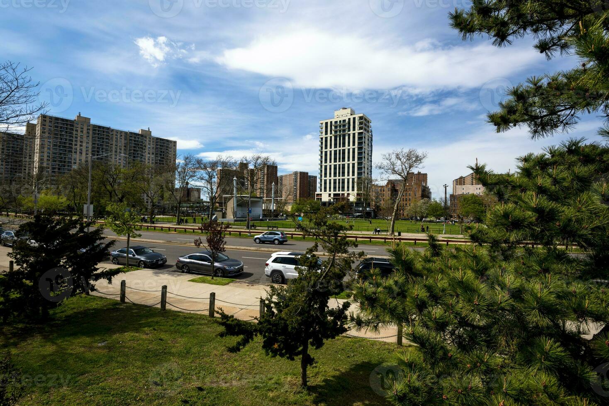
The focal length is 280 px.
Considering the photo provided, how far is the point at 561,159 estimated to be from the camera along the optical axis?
4.04m

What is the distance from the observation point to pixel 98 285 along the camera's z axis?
14.2 meters

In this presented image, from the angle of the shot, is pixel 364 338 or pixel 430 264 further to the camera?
pixel 364 338

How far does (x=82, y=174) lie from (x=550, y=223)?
2584 inches

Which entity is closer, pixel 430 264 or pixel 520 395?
pixel 520 395

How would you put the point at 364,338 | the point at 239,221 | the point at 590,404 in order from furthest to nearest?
the point at 239,221, the point at 364,338, the point at 590,404

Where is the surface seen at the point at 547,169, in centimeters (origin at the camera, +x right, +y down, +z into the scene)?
(311, -43, 362)

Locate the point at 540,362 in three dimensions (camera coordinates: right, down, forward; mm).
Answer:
(1991, 1350, 2391)

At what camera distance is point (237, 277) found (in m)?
15.7

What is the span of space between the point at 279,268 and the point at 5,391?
37.3 ft

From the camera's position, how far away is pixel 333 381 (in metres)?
6.07

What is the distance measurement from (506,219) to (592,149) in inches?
82.0

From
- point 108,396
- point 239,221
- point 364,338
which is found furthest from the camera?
point 239,221

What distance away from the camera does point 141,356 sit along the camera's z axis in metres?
6.87

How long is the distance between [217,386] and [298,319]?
250cm

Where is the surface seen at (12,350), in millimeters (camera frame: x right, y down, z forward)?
(-7367, 3723, 7148)

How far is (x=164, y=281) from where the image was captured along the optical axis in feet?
47.2

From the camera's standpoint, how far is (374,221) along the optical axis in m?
75.8

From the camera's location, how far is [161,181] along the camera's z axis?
52812 millimetres

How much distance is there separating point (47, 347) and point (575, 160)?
38.3 ft

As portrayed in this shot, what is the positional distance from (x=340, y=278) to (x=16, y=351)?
8.34 metres

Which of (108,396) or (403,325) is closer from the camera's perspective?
(403,325)

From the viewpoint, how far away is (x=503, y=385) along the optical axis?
2361 millimetres
